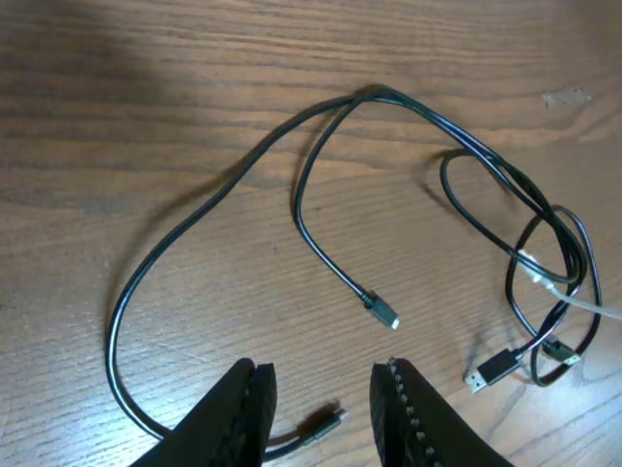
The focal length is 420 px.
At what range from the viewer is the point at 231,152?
0.24 meters

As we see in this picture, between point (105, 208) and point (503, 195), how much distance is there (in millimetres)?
295

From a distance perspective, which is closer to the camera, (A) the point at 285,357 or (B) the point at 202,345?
(B) the point at 202,345

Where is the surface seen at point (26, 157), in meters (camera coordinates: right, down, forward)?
(-0.130, -0.035, 0.196)

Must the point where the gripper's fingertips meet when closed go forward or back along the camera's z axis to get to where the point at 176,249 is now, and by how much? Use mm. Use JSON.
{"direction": "forward", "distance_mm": 128}

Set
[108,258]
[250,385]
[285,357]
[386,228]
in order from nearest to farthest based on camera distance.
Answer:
[250,385] < [108,258] < [285,357] < [386,228]

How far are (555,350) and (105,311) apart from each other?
1.115ft

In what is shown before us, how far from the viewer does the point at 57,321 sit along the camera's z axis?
0.644 ft

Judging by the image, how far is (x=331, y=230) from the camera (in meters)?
0.27

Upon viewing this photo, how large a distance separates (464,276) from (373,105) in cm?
14.5

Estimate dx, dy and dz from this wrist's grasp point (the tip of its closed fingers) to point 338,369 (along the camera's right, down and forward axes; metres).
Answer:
(0.015, 0.050, 0.166)

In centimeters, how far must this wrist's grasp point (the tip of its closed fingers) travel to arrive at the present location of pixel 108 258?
15.3

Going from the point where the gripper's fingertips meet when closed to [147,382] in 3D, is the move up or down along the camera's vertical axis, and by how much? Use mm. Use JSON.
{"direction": "down", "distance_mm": 40}

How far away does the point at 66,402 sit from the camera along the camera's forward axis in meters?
0.20

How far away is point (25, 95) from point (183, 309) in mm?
125

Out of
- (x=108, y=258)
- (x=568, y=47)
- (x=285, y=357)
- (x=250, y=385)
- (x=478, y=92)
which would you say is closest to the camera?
(x=250, y=385)

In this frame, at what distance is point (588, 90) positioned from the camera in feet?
1.38

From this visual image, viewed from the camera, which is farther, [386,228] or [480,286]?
[480,286]

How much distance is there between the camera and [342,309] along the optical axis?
10.46 inches

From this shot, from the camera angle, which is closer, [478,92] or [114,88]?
[114,88]

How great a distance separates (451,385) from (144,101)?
0.895 ft

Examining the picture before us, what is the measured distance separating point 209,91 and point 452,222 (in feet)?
0.64

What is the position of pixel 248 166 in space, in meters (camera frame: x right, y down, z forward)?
(-0.036, -0.038, 0.242)

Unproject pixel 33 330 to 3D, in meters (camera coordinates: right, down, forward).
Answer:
(-0.125, 0.043, 0.192)

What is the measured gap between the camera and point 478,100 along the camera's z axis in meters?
0.34

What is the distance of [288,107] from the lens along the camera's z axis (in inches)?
10.23

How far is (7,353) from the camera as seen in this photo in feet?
0.61
